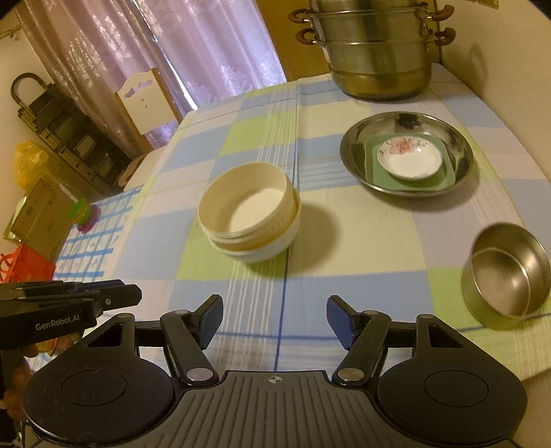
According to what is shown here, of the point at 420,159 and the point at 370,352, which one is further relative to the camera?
the point at 420,159

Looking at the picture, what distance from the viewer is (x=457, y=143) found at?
1.015 ft

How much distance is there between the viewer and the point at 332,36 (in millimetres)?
407

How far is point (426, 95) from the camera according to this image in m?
0.46

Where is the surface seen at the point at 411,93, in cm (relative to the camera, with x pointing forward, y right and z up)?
(44.5, 30.2, 31.9)

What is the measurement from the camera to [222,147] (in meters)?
0.57

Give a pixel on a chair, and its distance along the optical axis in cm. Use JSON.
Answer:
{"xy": [144, 100], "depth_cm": 129.9}

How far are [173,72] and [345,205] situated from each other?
169.6 cm

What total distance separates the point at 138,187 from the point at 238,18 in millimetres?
1177

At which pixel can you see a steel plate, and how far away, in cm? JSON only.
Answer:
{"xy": [461, 152], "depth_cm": 29.9}

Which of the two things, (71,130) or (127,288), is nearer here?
(127,288)

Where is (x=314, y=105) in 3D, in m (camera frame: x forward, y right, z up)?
(0.555, 0.096, 0.319)

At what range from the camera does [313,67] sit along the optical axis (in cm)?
64.7

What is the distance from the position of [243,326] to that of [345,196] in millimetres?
230

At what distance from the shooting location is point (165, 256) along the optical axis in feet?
1.37

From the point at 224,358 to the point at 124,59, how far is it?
77.97 inches

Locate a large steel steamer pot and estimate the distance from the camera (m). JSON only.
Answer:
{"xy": [378, 52], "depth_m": 0.382}

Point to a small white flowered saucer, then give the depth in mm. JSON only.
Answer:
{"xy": [409, 159], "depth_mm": 357}

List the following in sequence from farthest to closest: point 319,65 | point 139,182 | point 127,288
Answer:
1. point 139,182
2. point 319,65
3. point 127,288

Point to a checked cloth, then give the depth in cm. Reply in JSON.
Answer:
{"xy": [361, 234], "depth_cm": 32.1}

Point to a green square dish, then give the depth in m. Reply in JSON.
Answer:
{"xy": [373, 169], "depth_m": 0.372}

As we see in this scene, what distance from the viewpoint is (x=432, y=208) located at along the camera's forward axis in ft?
0.99

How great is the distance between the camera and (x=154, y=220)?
490 millimetres
